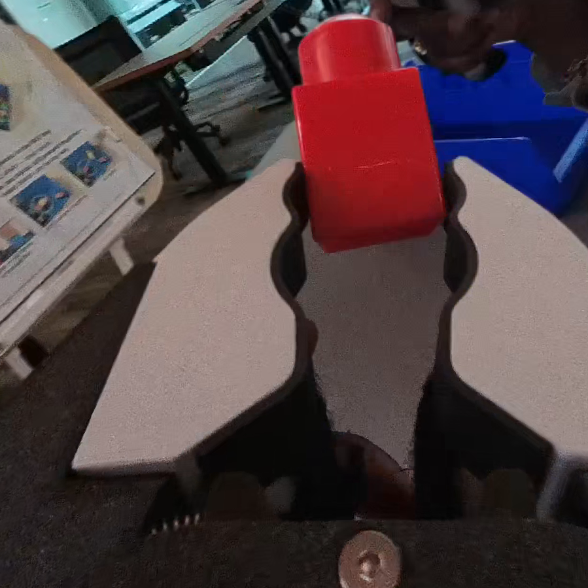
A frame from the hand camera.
The camera sees the blue bin at <511, 150> at a depth of 41.7cm.
From the camera's viewpoint, the closer of the point at <26, 21> and the point at <329, 380> is the point at <329, 380>.
The camera sees the red one-stud mega block at <365, 157> at a depth of 11.5cm.
Going straight from the blue bin at <511, 150> to the red one-stud mega block at <365, 157> covers 35.9cm.
The 3D distance between the point at <238, 305> and the point at <393, 14> comes to 26.6cm.
The point at <521, 343> lies at roughly 7.5cm from the camera.
From the point at <26, 21> to the point at <329, 380> it is 581.5cm.
